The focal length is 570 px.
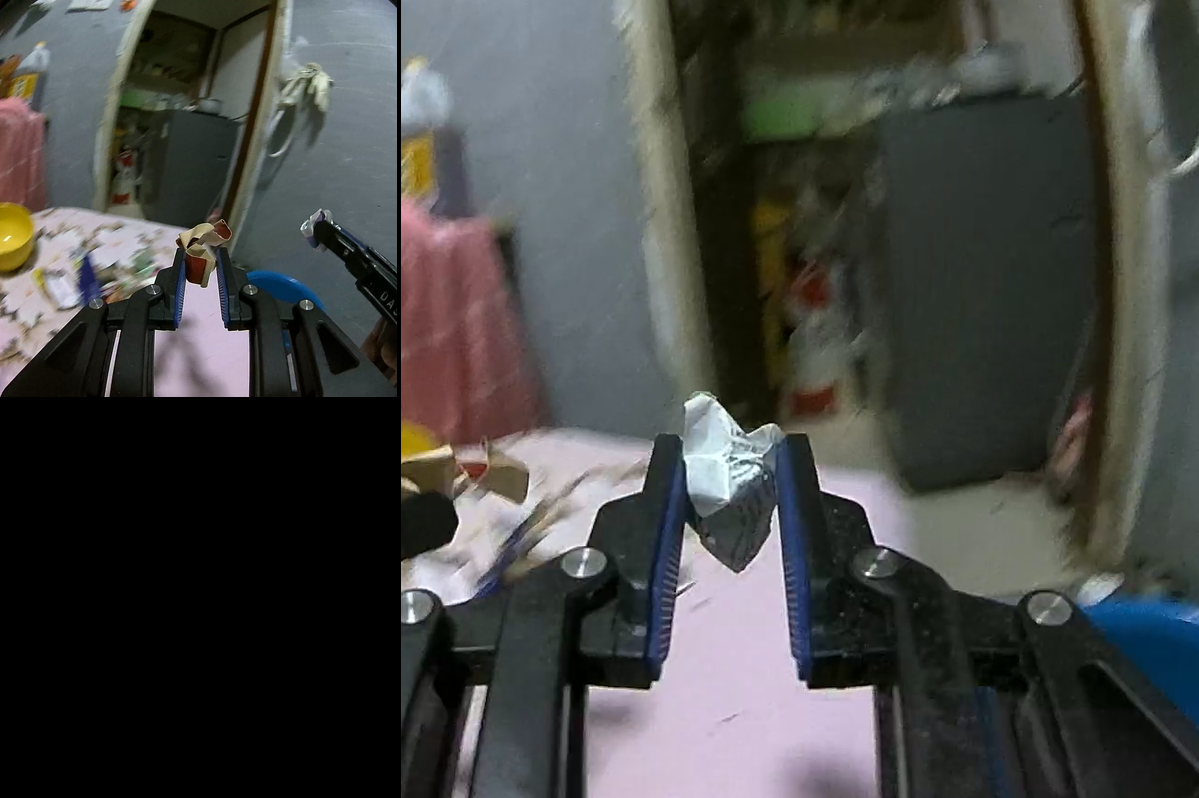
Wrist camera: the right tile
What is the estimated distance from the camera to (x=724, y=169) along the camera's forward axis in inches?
58.10

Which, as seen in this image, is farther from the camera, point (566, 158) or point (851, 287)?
point (851, 287)

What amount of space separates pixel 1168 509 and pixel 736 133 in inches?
56.89

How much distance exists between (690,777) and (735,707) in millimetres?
44

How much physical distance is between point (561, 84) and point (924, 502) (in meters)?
1.123

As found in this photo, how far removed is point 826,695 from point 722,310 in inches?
56.93

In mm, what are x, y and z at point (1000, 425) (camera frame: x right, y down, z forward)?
(456, 69, 1238)

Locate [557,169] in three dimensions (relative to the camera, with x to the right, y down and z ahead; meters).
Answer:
(-0.340, -0.322, 0.703)

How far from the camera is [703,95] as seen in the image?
1.400 m

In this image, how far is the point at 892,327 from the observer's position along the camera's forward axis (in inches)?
46.48

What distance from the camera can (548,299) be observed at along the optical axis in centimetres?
77.2

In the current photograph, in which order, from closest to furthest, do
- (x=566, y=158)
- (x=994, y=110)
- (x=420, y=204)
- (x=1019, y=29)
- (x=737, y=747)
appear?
(x=737, y=747), (x=420, y=204), (x=566, y=158), (x=994, y=110), (x=1019, y=29)

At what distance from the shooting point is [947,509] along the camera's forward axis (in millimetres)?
1259

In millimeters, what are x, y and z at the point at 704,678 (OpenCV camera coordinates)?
(-43, 145, 263)

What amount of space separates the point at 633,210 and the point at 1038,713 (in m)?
0.779

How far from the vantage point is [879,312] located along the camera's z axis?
4.272 feet

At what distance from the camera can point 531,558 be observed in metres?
0.364

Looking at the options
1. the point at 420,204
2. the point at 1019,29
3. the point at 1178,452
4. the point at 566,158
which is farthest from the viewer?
the point at 1019,29

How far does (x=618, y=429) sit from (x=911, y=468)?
2.352 feet

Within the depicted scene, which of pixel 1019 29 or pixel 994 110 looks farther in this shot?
pixel 1019 29

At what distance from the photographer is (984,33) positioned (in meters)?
1.543

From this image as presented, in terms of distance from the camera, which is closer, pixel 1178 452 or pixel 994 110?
pixel 1178 452

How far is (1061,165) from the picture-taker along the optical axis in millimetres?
1033
